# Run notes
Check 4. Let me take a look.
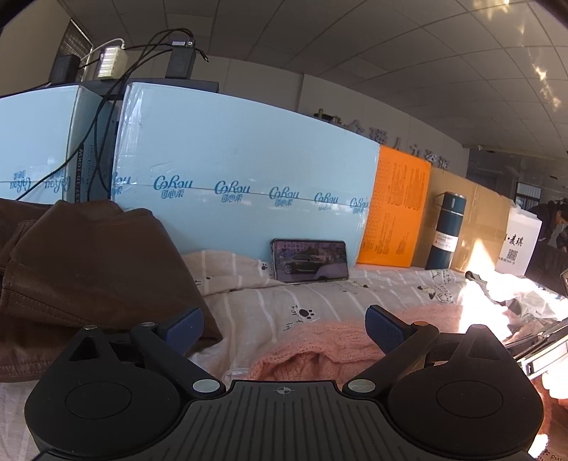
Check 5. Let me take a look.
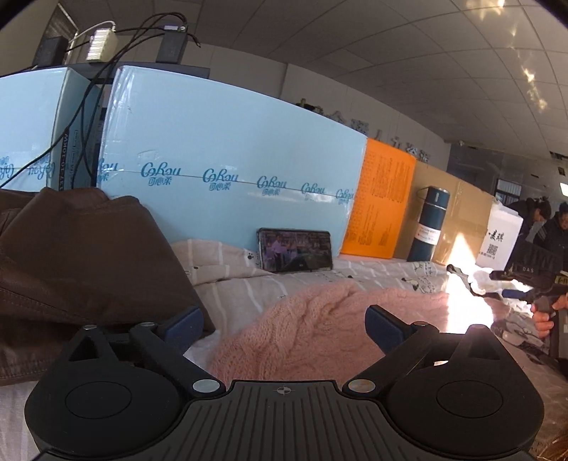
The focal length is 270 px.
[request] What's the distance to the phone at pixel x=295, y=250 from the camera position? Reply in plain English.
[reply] The distance from the camera to the phone at pixel x=295, y=250 is 46.0 centimetres.
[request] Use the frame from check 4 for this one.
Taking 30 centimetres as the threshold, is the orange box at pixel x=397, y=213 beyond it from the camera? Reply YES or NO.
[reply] YES
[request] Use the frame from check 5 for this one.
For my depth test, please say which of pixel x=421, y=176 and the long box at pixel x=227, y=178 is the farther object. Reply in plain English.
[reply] Comparing how far pixel x=421, y=176 and the long box at pixel x=227, y=178 are from the camera, the farther is pixel x=421, y=176.
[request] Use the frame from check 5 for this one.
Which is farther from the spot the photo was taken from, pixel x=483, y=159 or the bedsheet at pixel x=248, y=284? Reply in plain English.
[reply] Between the bedsheet at pixel x=248, y=284 and pixel x=483, y=159, the one that lies farther from the camera is pixel x=483, y=159.
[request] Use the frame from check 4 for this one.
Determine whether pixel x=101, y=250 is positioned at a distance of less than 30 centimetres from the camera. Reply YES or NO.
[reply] YES
